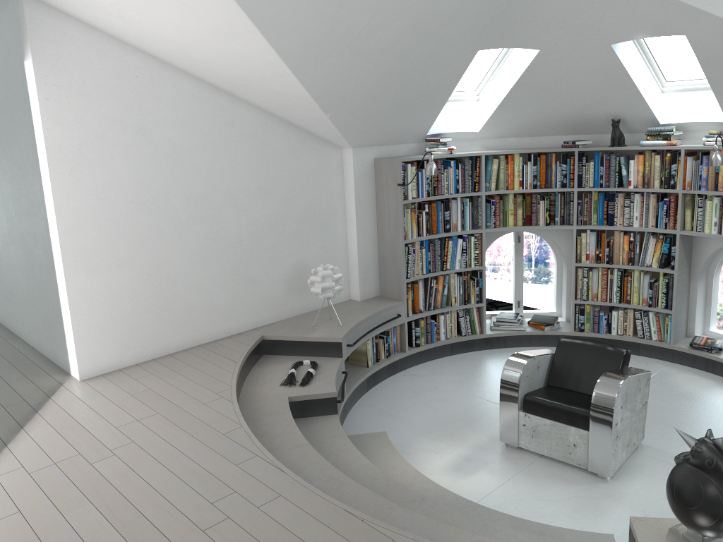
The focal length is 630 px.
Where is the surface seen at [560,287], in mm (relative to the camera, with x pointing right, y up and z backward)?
(2197, -391, -6919)

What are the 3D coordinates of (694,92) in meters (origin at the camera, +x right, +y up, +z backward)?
(3.00, 1.44, -5.64)

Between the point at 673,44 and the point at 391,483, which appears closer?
the point at 391,483

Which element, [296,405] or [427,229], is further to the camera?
[427,229]

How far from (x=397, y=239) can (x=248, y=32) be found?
2.76 metres

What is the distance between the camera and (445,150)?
608 centimetres

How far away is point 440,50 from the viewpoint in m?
4.75

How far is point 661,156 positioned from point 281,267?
365 centimetres

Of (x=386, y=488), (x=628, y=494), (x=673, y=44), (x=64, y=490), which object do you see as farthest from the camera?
(x=673, y=44)

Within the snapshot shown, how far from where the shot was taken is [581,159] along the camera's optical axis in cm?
615

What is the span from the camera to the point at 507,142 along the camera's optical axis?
256 inches

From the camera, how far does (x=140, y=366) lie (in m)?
4.67

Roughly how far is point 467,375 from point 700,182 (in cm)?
272

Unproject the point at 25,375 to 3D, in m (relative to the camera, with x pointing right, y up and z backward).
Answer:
(-2.48, -0.91, -4.61)

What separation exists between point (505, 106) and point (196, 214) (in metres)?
3.06

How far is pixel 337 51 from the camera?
13.6 feet

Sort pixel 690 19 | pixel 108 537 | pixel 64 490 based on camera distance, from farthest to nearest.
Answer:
1. pixel 690 19
2. pixel 64 490
3. pixel 108 537

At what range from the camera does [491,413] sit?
5155 mm

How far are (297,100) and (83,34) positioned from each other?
1.51 metres

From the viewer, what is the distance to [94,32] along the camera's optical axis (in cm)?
425

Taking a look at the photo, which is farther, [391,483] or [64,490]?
[391,483]

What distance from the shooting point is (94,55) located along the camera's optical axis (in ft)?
14.0

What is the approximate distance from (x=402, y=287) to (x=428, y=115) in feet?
5.36
